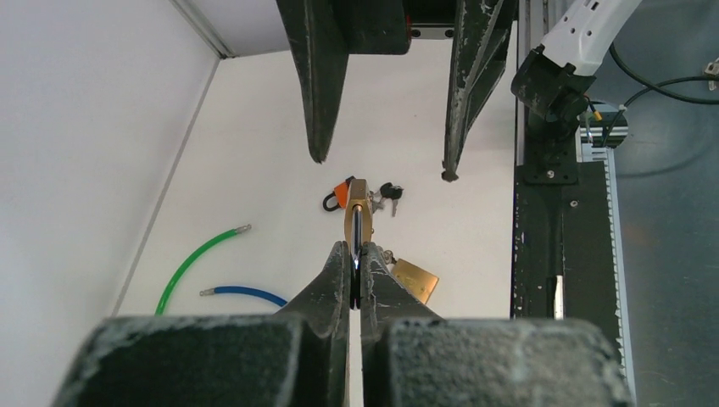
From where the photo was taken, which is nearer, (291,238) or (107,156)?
(291,238)

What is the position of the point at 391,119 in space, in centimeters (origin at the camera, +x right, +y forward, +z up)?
(5.6, 67.9, 16.0)

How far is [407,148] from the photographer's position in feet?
2.104

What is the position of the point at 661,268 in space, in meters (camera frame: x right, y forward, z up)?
(0.373, 0.448, -0.078)

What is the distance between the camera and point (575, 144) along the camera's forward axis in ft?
1.766

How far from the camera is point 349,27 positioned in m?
0.209

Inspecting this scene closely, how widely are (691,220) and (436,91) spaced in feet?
1.379

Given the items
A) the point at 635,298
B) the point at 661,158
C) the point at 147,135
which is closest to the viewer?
the point at 635,298

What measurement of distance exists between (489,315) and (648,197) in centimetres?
26.5

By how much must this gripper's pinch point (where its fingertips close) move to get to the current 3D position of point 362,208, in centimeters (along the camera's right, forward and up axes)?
(0.2, 1.5, 1.6)

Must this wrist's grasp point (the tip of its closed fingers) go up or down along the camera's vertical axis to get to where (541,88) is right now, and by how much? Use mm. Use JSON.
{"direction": "up", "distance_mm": 165}

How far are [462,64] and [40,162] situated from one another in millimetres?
728

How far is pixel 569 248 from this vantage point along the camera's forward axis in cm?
48.8

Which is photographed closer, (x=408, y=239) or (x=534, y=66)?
(x=534, y=66)

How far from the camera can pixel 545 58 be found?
447 mm

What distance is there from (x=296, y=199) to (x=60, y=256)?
1.383 feet

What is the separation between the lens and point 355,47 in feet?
0.728

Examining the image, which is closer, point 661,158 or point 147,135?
point 661,158

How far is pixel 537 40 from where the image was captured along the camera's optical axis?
2.098 ft

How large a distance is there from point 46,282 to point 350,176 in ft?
1.801

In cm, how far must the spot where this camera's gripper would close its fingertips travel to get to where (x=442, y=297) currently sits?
40.5

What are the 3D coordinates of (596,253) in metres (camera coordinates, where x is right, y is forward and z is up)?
(0.309, 0.475, -0.064)

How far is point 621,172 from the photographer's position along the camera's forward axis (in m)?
0.509

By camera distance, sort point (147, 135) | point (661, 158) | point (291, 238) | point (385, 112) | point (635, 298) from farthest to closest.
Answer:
point (147, 135) → point (385, 112) → point (291, 238) → point (661, 158) → point (635, 298)

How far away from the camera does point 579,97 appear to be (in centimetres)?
45.4

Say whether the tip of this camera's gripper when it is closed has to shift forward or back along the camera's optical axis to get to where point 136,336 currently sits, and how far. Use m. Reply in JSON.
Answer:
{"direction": "back", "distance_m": 0.116}

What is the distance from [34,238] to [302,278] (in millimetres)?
446
